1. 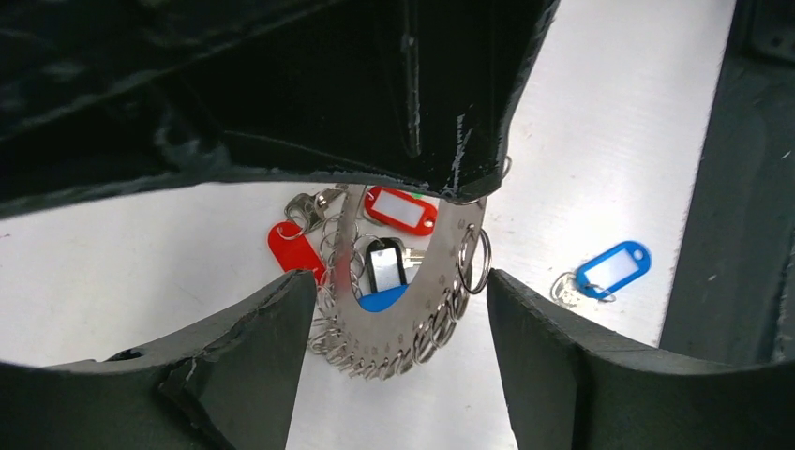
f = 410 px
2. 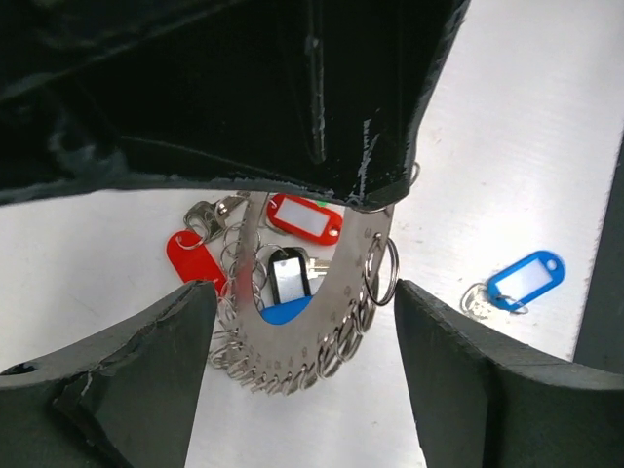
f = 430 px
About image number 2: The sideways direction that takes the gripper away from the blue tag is left.
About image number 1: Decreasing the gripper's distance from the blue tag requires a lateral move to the right.
